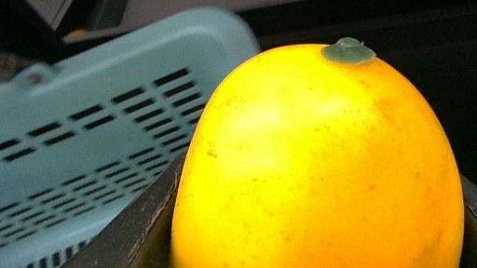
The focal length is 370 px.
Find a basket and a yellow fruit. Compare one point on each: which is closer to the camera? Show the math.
Basket: pixel (80, 132), depth ≈ 25.8 cm
Yellow fruit: pixel (320, 190), depth ≈ 6.1 cm
Depths: 6.1 < 25.8
Closer to the camera: yellow fruit
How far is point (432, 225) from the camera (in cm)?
6.5
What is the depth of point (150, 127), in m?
0.285
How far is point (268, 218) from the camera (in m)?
0.061
